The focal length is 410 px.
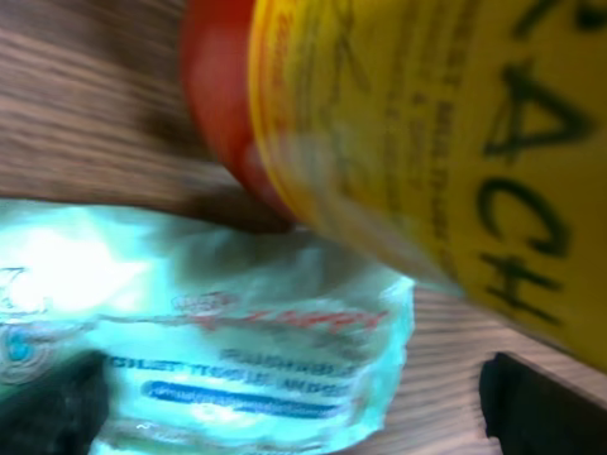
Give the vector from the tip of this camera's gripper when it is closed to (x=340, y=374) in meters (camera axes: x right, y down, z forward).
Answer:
(0.012, 0.004, 0.012)

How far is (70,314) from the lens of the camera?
92 mm

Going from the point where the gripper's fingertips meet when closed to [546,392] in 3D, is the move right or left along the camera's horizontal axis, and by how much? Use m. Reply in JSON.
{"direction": "right", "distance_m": 0.046}

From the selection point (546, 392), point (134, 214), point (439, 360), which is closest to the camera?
point (546, 392)

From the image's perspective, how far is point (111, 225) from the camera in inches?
3.70

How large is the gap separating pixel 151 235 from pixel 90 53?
0.136 feet

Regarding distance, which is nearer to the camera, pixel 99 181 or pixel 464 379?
pixel 99 181

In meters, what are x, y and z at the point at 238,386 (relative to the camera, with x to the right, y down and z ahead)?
(-0.016, 0.039, 0.100)

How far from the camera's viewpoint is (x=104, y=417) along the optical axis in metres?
0.093

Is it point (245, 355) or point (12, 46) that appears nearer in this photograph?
point (12, 46)

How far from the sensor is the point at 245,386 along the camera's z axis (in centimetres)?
10.0

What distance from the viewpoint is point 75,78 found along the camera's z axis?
0.268ft

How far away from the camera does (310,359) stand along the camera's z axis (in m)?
0.104

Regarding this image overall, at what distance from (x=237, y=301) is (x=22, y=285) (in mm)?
48

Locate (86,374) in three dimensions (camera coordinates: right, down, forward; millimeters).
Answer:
(-45, 31, 84)

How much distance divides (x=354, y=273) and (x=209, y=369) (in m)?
0.045

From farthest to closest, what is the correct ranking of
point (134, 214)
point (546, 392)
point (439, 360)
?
point (439, 360) → point (134, 214) → point (546, 392)

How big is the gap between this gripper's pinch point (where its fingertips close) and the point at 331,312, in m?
0.020

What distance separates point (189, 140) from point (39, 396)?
0.197 ft

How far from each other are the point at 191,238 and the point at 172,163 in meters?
0.019

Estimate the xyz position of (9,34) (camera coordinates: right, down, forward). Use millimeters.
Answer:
(-54, -36, 74)

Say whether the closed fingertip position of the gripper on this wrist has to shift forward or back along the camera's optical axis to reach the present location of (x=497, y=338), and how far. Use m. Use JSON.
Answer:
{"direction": "forward", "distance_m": 0.109}

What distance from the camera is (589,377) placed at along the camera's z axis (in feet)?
0.939

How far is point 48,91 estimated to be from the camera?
0.263 ft

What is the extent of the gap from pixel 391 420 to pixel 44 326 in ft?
0.494

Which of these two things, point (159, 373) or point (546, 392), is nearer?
point (546, 392)

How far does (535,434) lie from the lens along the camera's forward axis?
0.248 ft
